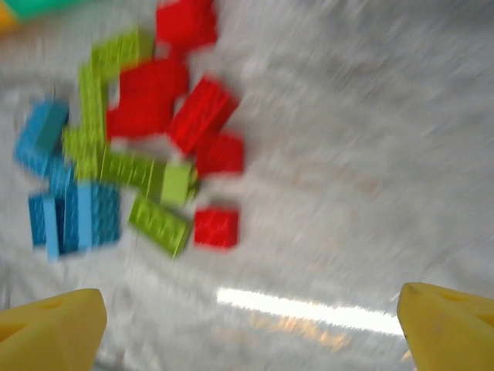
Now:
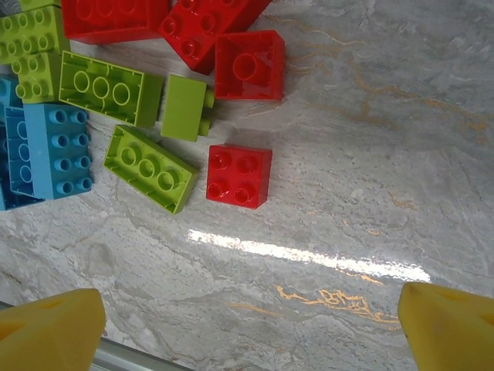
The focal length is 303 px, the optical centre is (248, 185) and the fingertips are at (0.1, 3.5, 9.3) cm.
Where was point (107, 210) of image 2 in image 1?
[129, 258]
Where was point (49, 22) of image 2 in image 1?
[98, 129]
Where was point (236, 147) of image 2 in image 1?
[213, 209]
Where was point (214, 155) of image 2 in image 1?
[198, 215]
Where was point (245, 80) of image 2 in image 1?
[217, 165]
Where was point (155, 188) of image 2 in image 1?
[161, 239]
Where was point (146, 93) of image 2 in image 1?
[154, 174]
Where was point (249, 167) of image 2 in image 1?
[223, 222]
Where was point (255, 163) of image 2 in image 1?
[227, 219]
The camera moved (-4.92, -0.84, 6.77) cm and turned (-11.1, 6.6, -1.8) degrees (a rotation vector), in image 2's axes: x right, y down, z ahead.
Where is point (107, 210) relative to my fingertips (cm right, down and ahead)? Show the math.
In image 1: (129, 258)
Lens distortion: small
Corrected for the turn = (129, 258) rotated by (11.1, -6.6, 1.8) degrees = (89, 196)
Shift in x = 89 - 107 = -18 px
Pixels from centre = 89 - 248 = -159 px
Depth = (focal length * move right - pixels from centre * move ahead) / shift = (303 * (-4.92) - (-159) * 6.77) / (-18) = (-1490.76 - (-1076.43)) / (-18) = -414.33 / (-18) = 23.0 cm
Right of the camera = (x - centre x) * depth / focal length = (107 - 248) * 23.0 / 303 = -10.7 cm
Down from the camera = (y - centre y) * depth / focal length = (210 - 185) * 23.0 / 303 = 1.9 cm
From the fingertips = (right, down, depth) - fingertips = (-10.7, 1.9, 23.0) - (0.1, 3.5, 9.3) = (-10.8, -1.6, 13.7) cm
Between the fingers? no
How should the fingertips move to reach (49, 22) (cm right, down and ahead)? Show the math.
In image 1: (98, 129)
Lens distortion: small
Corrected for the turn = (98, 129) rotated by (11.1, -6.6, 1.8) degrees = (44, 53)
Shift in y = 53 - 22 = 31 px
Pixels from centre = 53 - 185 = -132 px
Depth = (focal length * move down - pixels from centre * move ahead) / shift = (303 * (-0.84) - (-132) * 6.77) / 31 = (-254.52 - (-893.64)) / 31 = 639.12 / 31 = 20.6 cm
Right of the camera: about -13.7 cm
Down from the camera: about -11.2 cm
From the fingertips = (right, down, depth) - fingertips = (-13.7, -11.2, 20.6) - (0.1, 3.5, 9.3) = (-13.8, -14.7, 11.3) cm
Between the fingers? no
